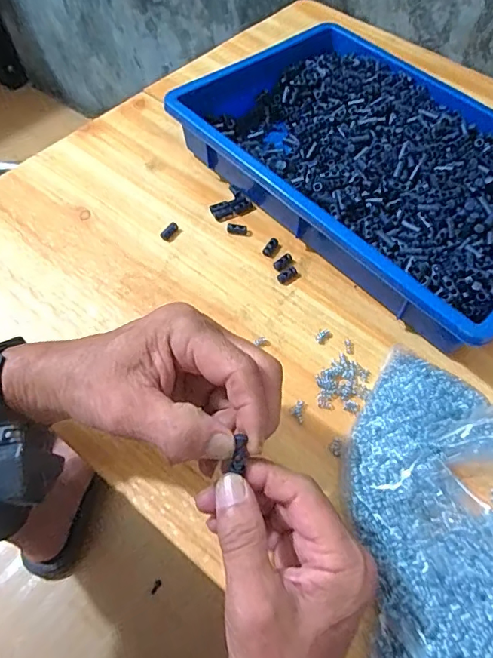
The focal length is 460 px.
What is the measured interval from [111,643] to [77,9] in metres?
1.25

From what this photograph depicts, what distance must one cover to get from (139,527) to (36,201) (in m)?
0.56

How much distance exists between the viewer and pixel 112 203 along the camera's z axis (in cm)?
46.2

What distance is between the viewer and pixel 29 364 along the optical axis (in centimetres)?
27.6

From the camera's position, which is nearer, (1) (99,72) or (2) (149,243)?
(2) (149,243)

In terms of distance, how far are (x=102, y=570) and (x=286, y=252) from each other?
2.073 feet

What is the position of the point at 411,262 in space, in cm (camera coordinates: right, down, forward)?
(13.3, -5.3, 35.8)

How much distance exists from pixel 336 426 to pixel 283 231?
19.1 centimetres

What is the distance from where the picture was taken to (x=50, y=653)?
730 mm

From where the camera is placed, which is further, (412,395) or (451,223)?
(451,223)

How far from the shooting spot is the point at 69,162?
0.50 meters

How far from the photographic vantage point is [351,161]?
42.3cm

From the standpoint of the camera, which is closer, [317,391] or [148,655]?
[317,391]

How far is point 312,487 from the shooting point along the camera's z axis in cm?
24.4

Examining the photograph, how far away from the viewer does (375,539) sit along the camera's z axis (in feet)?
0.93

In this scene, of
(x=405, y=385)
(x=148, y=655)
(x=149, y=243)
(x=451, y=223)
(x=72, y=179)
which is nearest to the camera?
(x=405, y=385)

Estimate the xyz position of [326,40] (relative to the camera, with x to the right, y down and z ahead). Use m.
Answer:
(0.092, -0.326, 0.510)

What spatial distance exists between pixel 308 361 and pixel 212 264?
0.418ft

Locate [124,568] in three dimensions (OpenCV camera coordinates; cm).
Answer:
(-19.1, 38.2, 77.6)

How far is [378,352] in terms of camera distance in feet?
1.23

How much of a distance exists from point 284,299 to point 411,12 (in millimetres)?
474

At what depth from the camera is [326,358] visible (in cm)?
37.2

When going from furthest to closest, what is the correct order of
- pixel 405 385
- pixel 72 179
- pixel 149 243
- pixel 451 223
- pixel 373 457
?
pixel 72 179
pixel 149 243
pixel 451 223
pixel 405 385
pixel 373 457
